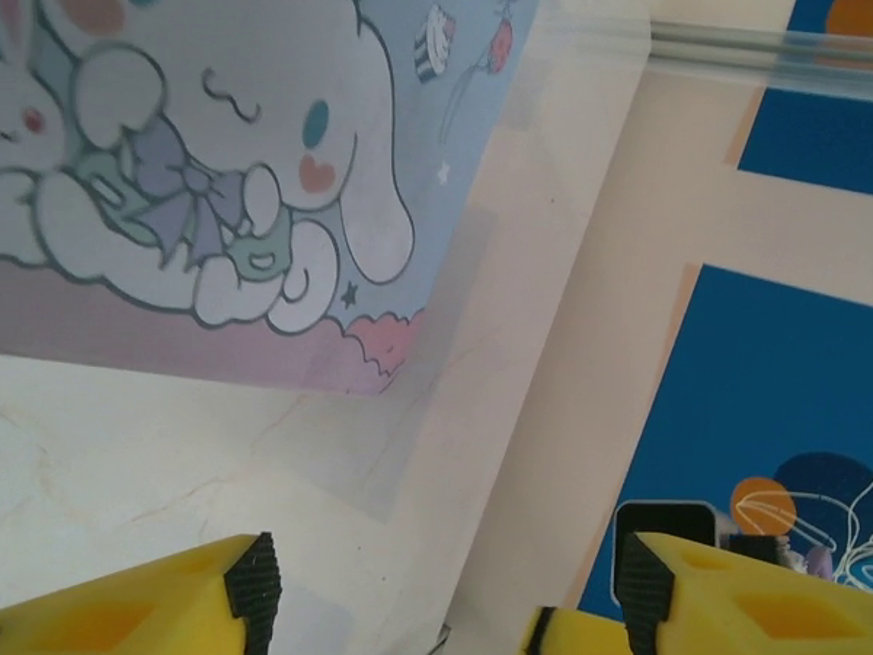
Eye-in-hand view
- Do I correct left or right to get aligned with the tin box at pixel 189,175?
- left
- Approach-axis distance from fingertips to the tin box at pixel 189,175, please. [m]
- around 0.010 metres
